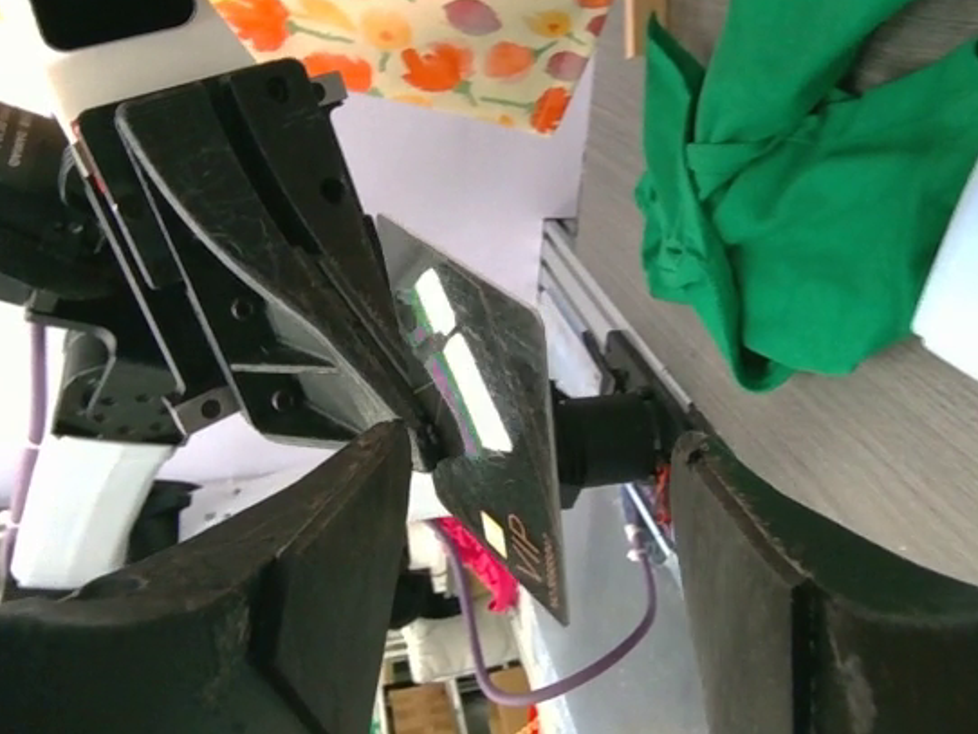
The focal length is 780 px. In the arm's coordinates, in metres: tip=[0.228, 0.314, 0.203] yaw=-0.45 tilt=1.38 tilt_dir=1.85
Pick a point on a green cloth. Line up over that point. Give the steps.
Green cloth: pixel (800, 190)
Where the gripper would land: (541, 437)
Offset right in the image ≈ -0.156 m, after correcting for the viewing angle (in raw pixels, the point is right of the landing spot)
Offset up in the image ≈ 0.075 m
Image right, in the arm's axes = (cos(yaw), sin(yaw)) = (cos(-0.45), sin(-0.45)) = (0.900, -0.435)
Image up, in the arm's axes = (-sin(yaw), cos(yaw)) = (0.435, 0.900)
Move = offset right × image right + offset up × image up = -0.156 × (0.900, -0.435) + 0.075 × (0.435, 0.900) = (-0.108, 0.135) m
Target = tip + move = (0.228, 0.314) + (-0.108, 0.135) = (0.120, 0.449) m
Length of the move = √((-0.108)² + 0.135²) = 0.173 m
Lined up to begin with (within 0.02 m)? 0.173 ≥ 0.02, so no
